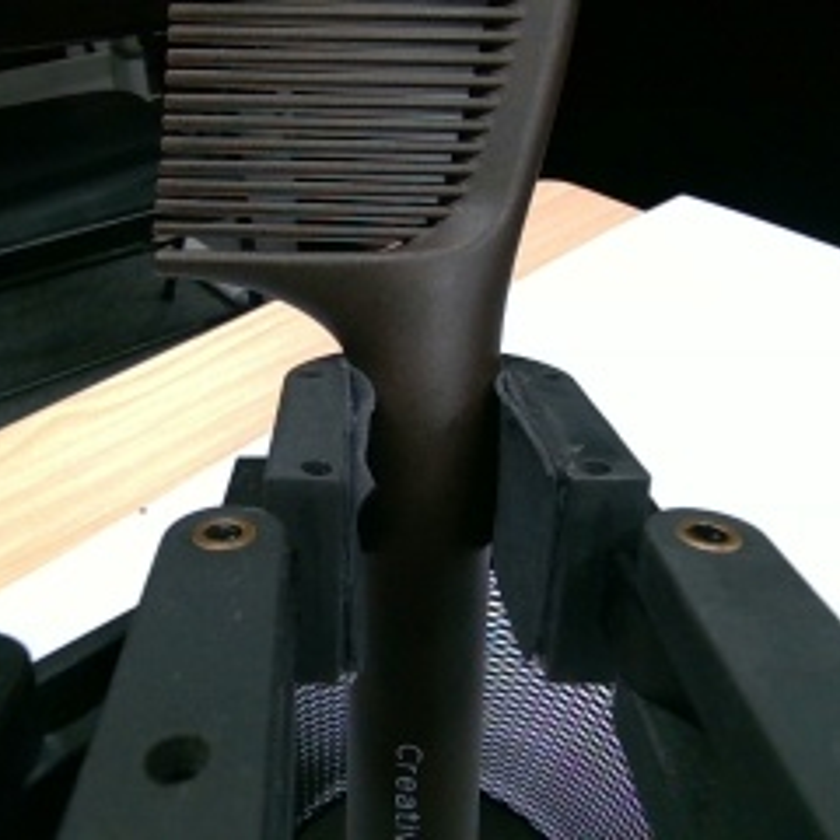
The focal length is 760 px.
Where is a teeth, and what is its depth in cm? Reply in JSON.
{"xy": [330, 96], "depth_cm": 9.8}
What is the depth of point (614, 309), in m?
0.379
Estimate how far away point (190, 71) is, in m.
0.098
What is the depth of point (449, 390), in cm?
10.0
